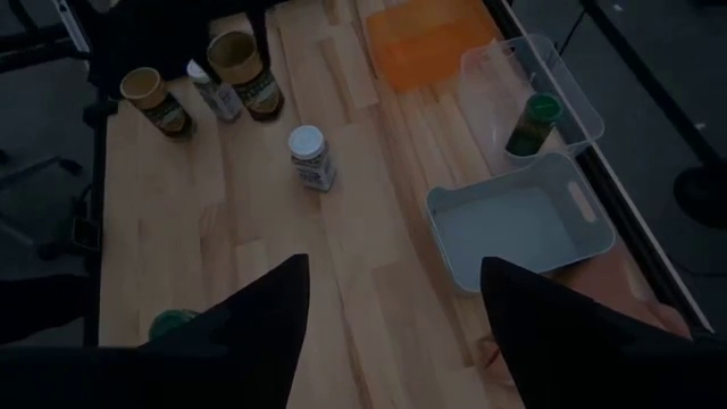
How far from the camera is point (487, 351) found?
1.479 ft

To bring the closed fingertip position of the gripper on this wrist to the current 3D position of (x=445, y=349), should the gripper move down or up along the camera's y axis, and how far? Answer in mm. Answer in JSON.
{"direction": "down", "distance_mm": 159}

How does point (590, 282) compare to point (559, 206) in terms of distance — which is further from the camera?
point (559, 206)

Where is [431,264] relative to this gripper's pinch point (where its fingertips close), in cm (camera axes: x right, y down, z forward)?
(7.6, 5.9, 39.8)

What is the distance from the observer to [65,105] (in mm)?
1805

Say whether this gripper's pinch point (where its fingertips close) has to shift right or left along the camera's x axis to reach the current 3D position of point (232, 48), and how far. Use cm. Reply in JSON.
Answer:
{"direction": "left", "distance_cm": 16.1}

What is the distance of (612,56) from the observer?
164.7 centimetres

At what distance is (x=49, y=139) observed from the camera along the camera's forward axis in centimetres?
172.5

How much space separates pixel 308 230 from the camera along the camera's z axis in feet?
1.767

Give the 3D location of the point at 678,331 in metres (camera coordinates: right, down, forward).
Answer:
(0.361, 0.144, 0.426)

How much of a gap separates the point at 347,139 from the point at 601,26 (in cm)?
174.4

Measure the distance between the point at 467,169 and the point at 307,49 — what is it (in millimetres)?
375

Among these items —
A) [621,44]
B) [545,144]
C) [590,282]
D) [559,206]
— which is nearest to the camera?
[590,282]

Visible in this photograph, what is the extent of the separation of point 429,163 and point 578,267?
0.810 feet

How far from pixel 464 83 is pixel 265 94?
13.66 inches

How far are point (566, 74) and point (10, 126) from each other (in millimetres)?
2366

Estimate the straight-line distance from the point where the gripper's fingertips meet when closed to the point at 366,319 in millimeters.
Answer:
394

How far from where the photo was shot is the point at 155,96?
1.728ft

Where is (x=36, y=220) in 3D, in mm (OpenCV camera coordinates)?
(-1419, 58, 1571)

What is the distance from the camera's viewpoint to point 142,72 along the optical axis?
53.3 cm

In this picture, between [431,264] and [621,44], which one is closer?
[431,264]

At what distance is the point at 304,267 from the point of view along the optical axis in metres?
0.100

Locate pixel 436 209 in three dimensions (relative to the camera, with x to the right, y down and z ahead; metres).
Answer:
(0.097, 0.003, 0.520)

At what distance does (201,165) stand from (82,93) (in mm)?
1763

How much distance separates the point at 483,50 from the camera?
0.577 m

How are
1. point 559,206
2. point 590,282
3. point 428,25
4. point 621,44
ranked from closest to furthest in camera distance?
point 590,282
point 559,206
point 428,25
point 621,44

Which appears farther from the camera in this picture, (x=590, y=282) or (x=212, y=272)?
(x=212, y=272)
